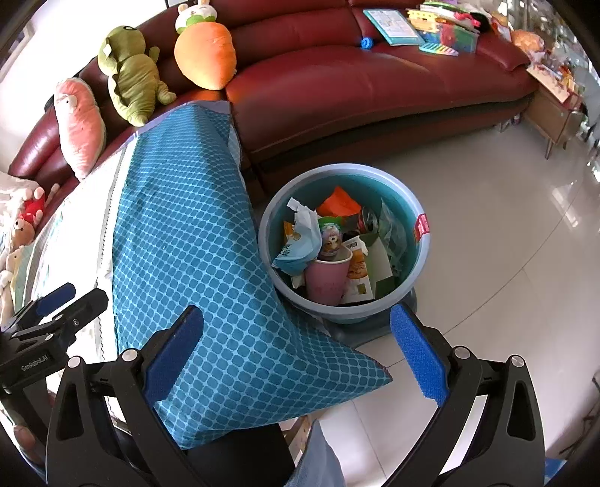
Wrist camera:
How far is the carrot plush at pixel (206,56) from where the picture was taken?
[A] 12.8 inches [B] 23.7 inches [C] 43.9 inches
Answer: [B] 23.7 inches
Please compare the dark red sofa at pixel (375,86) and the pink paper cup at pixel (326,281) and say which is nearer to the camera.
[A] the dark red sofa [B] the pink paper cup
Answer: [B] the pink paper cup
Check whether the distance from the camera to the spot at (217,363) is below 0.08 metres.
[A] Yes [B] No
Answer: [B] No
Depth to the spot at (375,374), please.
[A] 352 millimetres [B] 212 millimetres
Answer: [B] 212 millimetres
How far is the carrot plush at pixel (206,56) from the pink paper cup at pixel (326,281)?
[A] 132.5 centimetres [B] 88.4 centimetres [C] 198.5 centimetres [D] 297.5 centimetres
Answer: [B] 88.4 centimetres
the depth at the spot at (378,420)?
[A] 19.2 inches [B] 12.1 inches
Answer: [A] 19.2 inches
